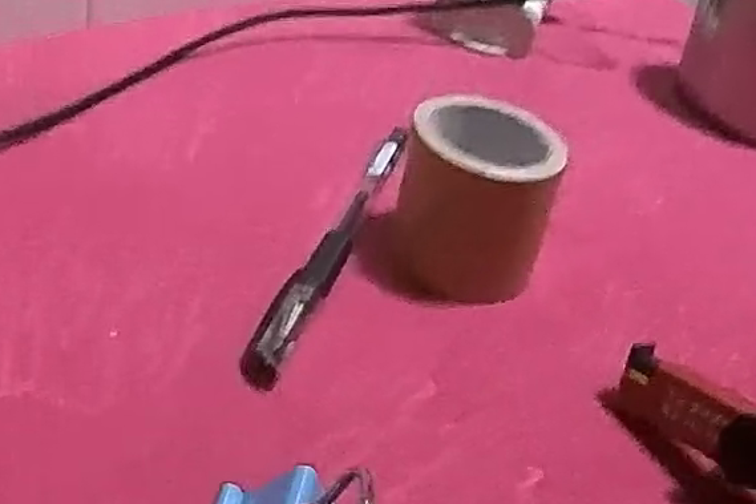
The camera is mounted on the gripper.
Let's figure out how wide the tape roll is.
Approximately 5 centimeters.
How far off is the tape roll from whoever took this picture?
The tape roll sits about 22 centimeters away.
